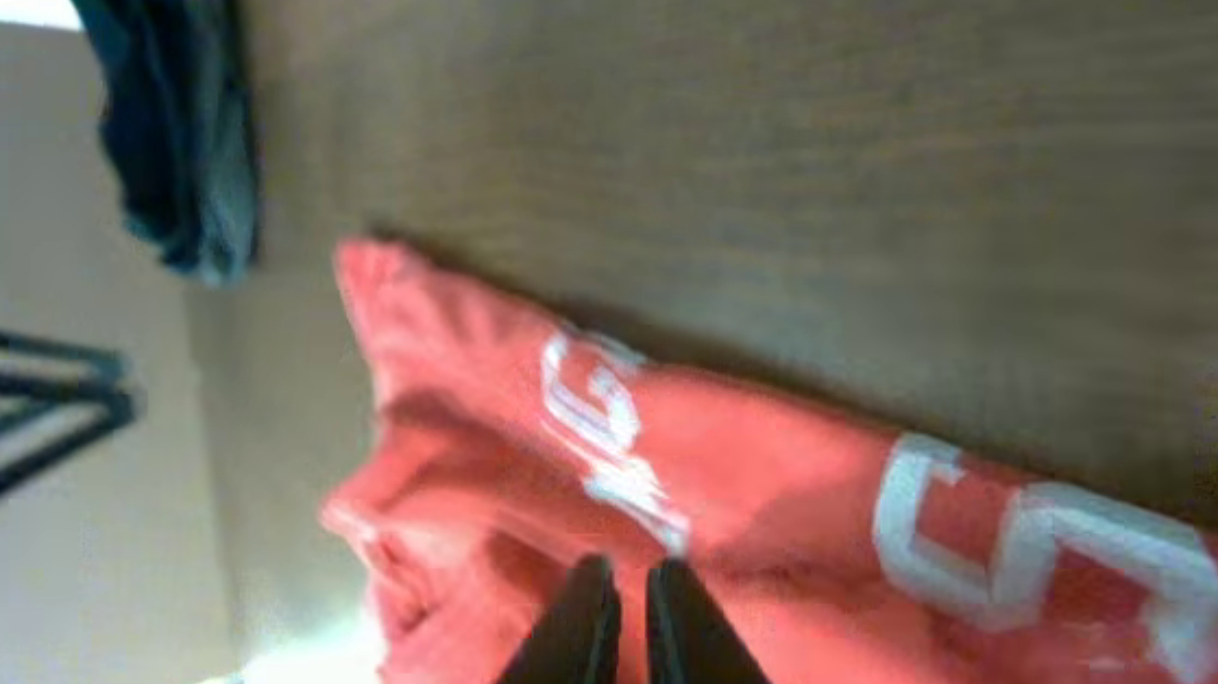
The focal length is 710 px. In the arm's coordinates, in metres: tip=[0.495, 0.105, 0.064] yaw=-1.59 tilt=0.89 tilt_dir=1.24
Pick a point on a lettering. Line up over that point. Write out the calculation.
Lettering: at (1029, 552)
Where the gripper would land: (877, 478)
Gap right in the picture ≈ 0.027 m
Gap up in the picture ≈ -0.003 m
Picture right, in the arm's axes = (cos(yaw), sin(yaw)) = (cos(-1.59), sin(-1.59)) = (-0.019, -1.000)
Picture up, in the arm's axes = (-sin(yaw), cos(yaw)) = (1.000, -0.019)
Move = gap right × picture right + gap up × picture up = 0.027 × (-0.019, -1.000) + (-0.003) × (1.000, -0.019) = (-0.004, -0.027) m
New position = tip + move = (0.495, 0.105) + (-0.004, -0.027) = (0.491, 0.078) m
Length of the move = √((-0.004)² + (-0.027)²) = 0.027 m
Lined up already (within 0.02 m)? 0.027 ≥ 0.02, so no
